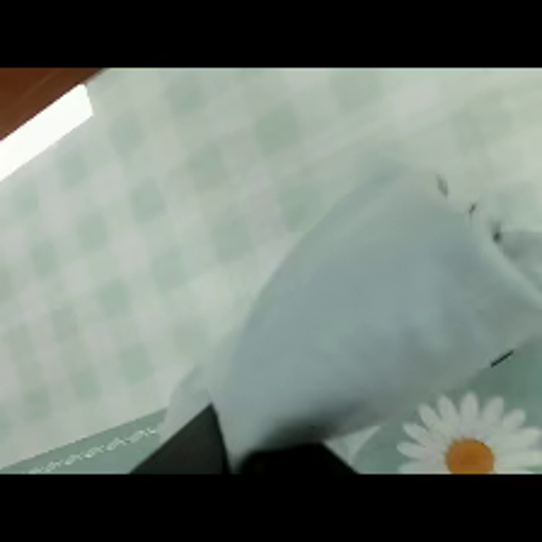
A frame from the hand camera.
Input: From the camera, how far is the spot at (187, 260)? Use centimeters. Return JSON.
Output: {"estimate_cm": 58.7}
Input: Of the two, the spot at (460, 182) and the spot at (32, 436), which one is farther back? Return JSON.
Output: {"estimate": "spot at (32, 436)"}
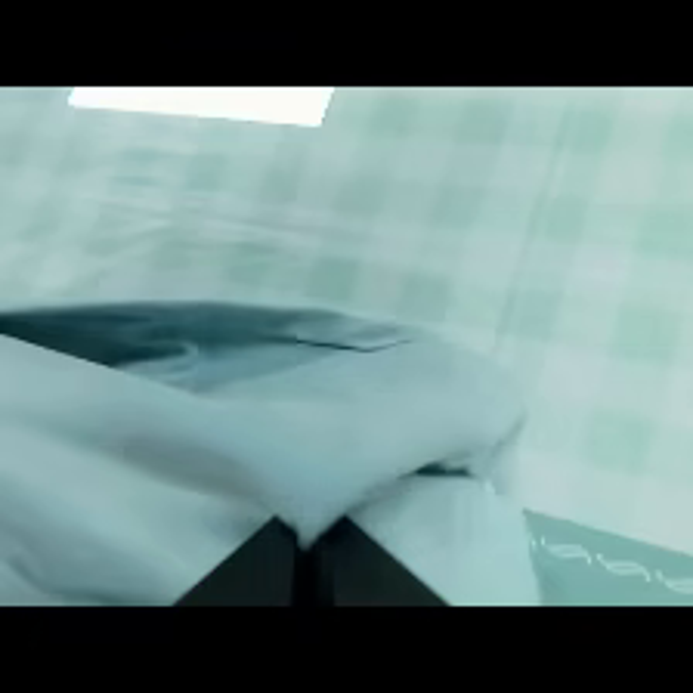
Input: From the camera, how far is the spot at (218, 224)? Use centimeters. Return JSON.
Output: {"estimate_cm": 62.6}
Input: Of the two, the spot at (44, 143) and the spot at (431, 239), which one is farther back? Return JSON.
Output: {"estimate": "spot at (44, 143)"}
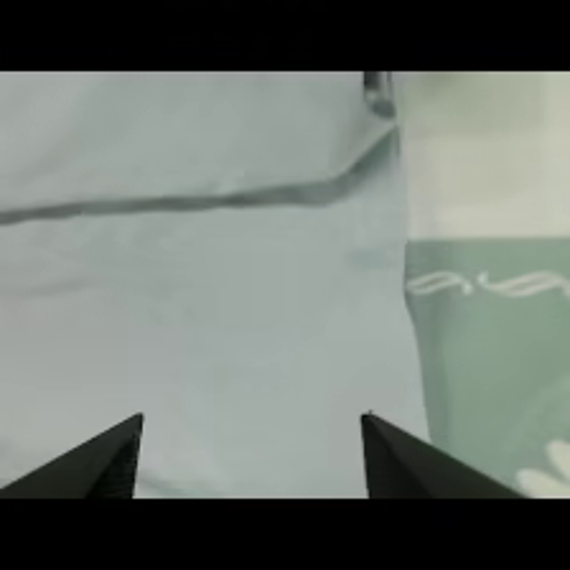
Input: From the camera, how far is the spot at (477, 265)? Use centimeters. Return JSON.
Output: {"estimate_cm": 23.0}
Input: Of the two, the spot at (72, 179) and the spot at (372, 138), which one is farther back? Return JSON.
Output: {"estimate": "spot at (72, 179)"}
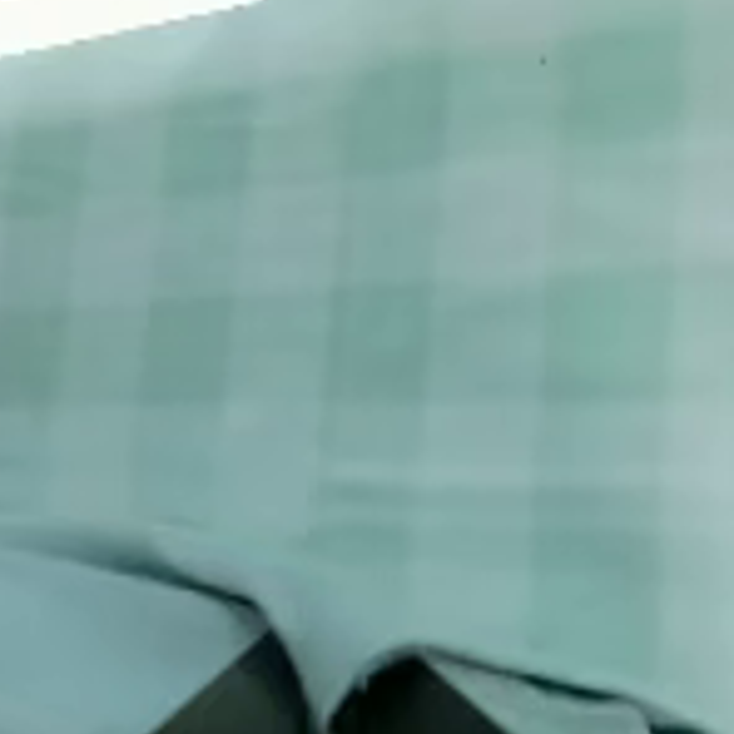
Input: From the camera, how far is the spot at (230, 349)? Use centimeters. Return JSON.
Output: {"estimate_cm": 40.9}
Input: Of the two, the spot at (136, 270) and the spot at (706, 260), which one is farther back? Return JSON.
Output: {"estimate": "spot at (136, 270)"}
